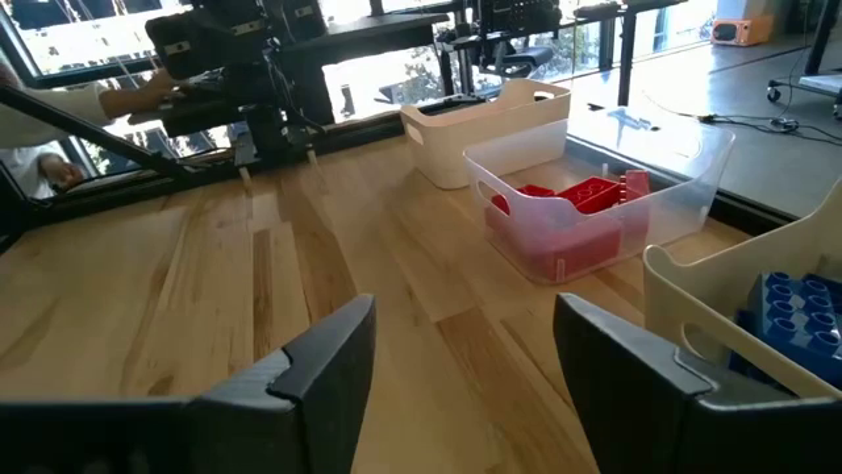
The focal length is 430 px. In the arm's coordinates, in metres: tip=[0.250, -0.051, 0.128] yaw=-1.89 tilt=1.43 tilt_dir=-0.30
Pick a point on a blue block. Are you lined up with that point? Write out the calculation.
Blue block: at (793, 317)
Going straight down, the gripper lands: below the image
Error right in the image ≈ 0.163 m
Error up in the image ≈ 0.082 m
Image right, in the arm's axes = (cos(yaw), sin(yaw)) = (cos(-1.89), sin(-1.89)) = (-0.314, -0.949)
Image up, in the arm's axes = (-sin(yaw), cos(yaw)) = (0.949, -0.314)
Move = error right × image right + error up × image up = 0.163 × (-0.314, -0.949) + 0.082 × (0.949, -0.314) = (0.027, -0.180) m
New position = tip + move = (0.250, -0.051) + (0.027, -0.180) = (0.277, -0.231) m
Distance to move = √(0.027² + (-0.180)²) = 0.182 m
Lined up (within 0.02 m)? 0.182 ≥ 0.02, so no
